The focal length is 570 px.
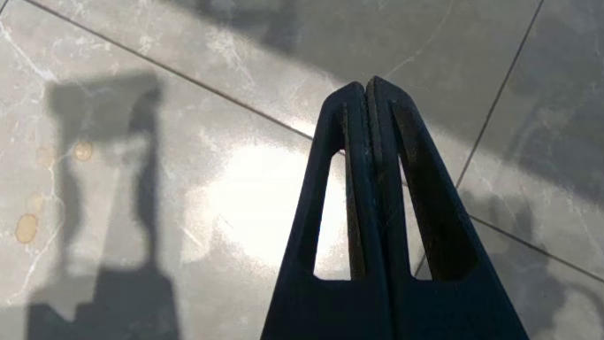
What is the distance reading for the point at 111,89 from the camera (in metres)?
0.676

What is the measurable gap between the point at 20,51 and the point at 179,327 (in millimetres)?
382

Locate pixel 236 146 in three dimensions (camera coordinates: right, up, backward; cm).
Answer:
(-7.6, 2.7, -65.7)

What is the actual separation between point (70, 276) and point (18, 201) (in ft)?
0.361

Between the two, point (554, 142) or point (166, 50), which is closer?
point (554, 142)

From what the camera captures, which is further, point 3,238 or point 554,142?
point 3,238

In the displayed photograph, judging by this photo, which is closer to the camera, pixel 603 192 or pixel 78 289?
pixel 603 192

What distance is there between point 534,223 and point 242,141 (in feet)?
1.108

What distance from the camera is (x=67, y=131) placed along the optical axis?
0.678 meters

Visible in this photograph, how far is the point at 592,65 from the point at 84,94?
59.1 cm

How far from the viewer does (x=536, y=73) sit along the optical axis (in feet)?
2.047

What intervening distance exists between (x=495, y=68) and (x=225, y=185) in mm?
335

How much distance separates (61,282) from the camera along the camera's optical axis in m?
0.667

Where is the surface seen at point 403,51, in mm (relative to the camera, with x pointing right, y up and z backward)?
(117, 136, -642)

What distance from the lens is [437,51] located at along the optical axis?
2.093ft

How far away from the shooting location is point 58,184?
2.214 ft

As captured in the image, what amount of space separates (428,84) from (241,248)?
0.923 ft

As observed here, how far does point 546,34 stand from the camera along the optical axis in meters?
0.625

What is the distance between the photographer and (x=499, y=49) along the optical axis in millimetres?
630

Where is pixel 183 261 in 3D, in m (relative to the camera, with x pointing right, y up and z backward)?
(-0.134, -0.103, -0.655)

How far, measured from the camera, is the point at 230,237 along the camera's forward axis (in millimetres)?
651
